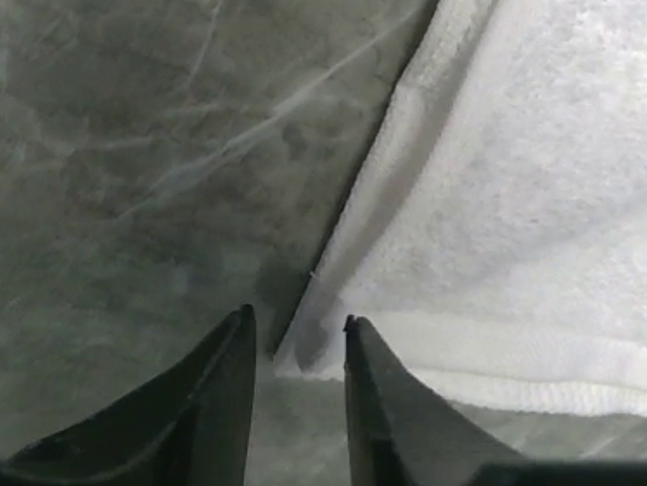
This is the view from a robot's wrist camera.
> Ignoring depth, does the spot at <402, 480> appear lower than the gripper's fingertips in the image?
yes
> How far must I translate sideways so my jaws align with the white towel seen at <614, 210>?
8.4 centimetres to the right
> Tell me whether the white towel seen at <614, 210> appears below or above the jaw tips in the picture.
above
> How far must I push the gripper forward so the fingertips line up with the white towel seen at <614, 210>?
4.5 centimetres
